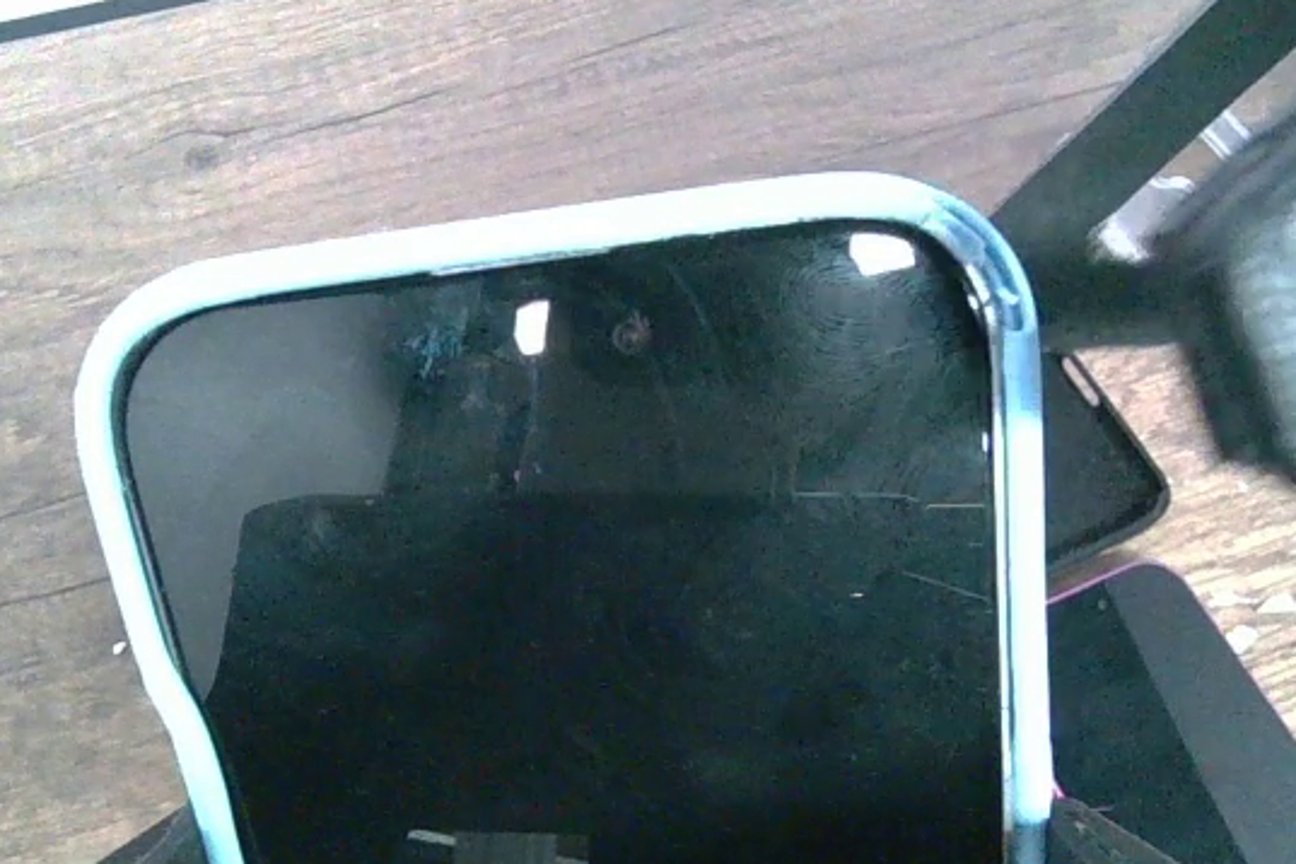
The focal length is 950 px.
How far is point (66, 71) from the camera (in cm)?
38.8
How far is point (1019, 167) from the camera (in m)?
0.370
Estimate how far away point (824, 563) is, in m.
0.074
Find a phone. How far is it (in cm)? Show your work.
Pixel: (611, 522)
Opposite edges: (133, 651), (1043, 625)
Apparent size = √((1043 − 133)² + (651 − 625)²) = 910 px
Physical size ≈ 7.2 cm
Distance from the camera = focal length × physical size ÷ apparent size = 950 × 7.2 ÷ 910 = 7.5 cm
